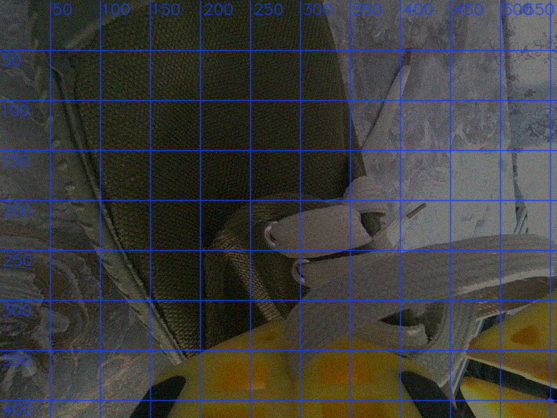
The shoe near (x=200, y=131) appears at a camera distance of 9.4 cm.
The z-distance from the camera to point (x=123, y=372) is 10.7 cm.
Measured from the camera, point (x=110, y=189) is 8.0 cm away.
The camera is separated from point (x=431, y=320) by 8.0 cm.
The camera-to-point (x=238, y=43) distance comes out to 9.9 cm.
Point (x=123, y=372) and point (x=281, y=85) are 10.3 cm apart.
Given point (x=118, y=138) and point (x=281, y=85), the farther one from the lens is point (x=281, y=85).
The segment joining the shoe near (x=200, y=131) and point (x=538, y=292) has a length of 9.8 cm.
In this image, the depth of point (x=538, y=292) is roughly 8.6 cm.
